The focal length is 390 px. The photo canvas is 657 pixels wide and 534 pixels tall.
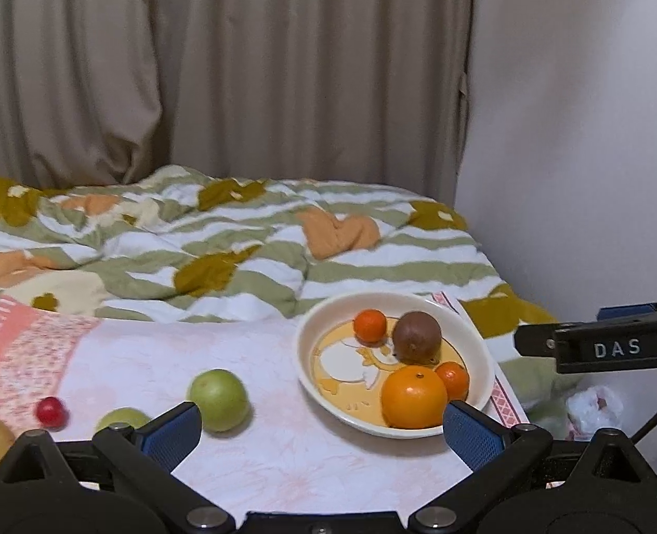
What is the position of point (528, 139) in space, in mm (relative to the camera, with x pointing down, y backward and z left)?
(-380, -967, -567)

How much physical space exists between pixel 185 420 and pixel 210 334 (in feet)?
1.013

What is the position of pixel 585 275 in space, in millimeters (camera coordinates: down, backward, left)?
(0, -782, -611)

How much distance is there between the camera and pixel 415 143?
57.96 inches

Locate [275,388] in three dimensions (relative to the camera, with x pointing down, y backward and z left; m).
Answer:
(0.114, -0.354, 0.051)

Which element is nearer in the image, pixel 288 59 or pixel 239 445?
pixel 239 445

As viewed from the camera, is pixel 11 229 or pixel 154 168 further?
pixel 154 168

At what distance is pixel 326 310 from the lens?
1.364ft

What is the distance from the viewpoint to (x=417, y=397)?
0.976 feet

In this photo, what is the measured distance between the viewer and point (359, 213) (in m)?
1.096

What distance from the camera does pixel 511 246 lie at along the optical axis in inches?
43.17

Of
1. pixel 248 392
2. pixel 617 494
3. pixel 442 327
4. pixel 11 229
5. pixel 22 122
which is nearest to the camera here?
pixel 617 494

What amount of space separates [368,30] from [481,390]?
128.9cm

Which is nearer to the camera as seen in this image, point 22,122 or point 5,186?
point 5,186

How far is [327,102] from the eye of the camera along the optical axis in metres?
1.349

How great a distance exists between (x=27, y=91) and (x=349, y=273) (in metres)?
1.331

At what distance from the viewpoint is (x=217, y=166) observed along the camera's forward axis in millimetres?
1436

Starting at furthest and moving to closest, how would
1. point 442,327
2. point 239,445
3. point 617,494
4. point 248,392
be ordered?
point 442,327, point 248,392, point 239,445, point 617,494

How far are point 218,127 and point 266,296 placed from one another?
0.913 metres

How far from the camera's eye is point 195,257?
34.76 inches

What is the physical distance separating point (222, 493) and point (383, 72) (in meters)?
1.416

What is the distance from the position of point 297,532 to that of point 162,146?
149.1 cm

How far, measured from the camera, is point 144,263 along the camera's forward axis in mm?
831
